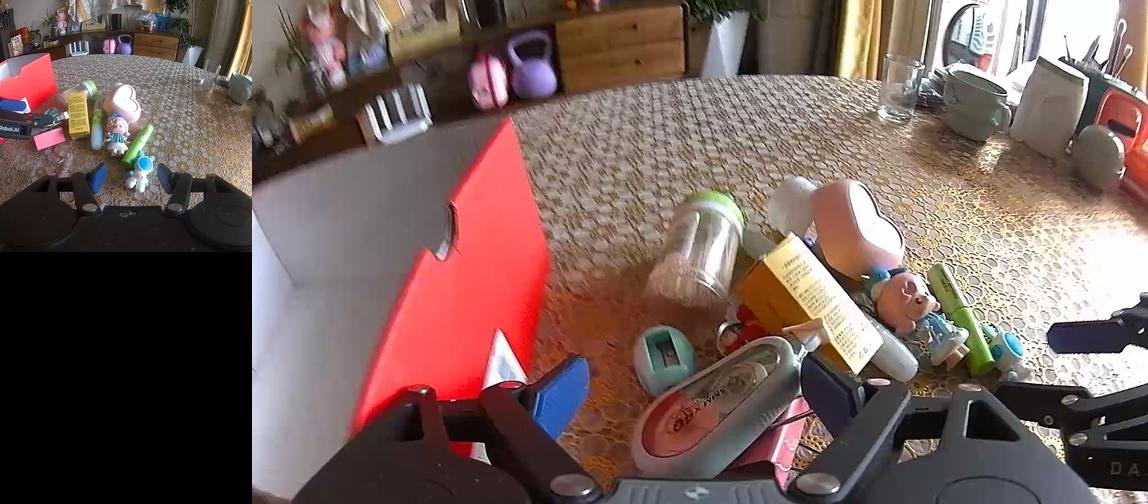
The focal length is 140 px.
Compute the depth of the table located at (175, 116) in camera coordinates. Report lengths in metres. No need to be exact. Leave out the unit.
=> 0.28
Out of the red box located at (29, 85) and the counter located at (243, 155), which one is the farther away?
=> red box
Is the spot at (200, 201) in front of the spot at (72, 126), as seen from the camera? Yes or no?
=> yes
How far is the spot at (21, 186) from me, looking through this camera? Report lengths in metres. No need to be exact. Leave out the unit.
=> 0.16
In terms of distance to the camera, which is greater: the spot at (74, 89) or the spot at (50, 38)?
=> spot at (50, 38)
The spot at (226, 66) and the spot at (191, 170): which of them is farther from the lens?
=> spot at (226, 66)
